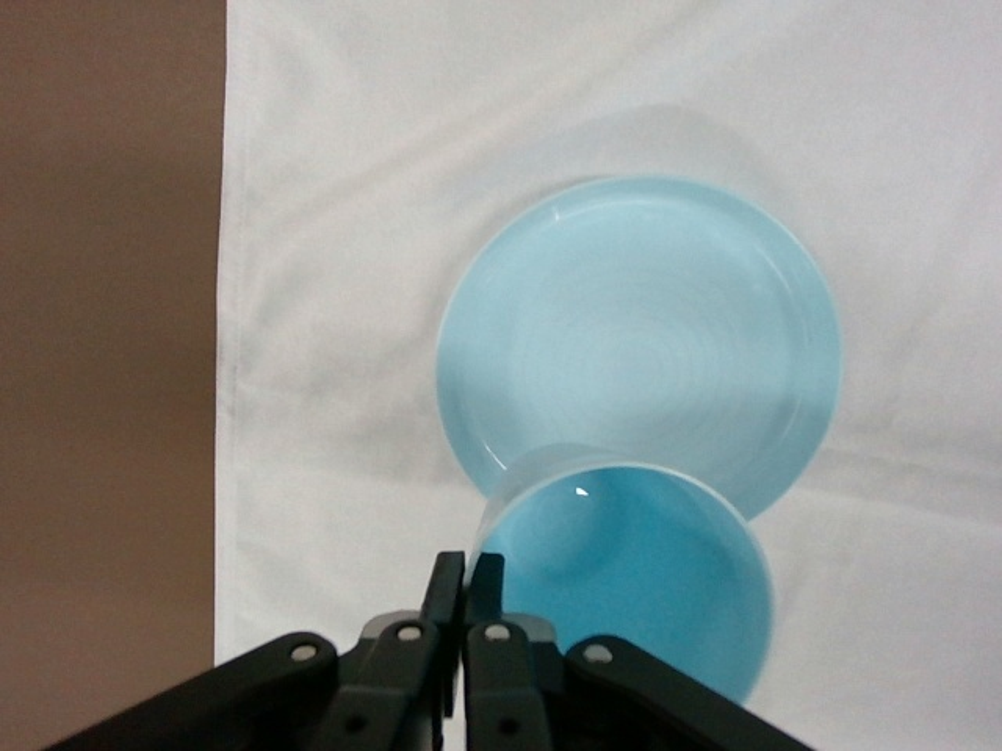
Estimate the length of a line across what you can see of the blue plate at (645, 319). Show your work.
Physical size ≈ 18.8 cm
Edges: (443, 325), (839, 358)
Apparent size = √((839 - 443)² + (358 - 325)²) = 397 px
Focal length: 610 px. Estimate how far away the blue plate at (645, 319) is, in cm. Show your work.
Distance = focal length × physical size / apparent size = 610 × 18.8 / 397 = 28.9 cm
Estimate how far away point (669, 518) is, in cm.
21.1
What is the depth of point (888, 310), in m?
0.280
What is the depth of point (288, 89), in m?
0.267
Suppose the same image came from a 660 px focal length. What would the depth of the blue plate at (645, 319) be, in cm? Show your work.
Distance = focal length × physical size / apparent size = 660 × 18.8 / 397 = 31.3 cm
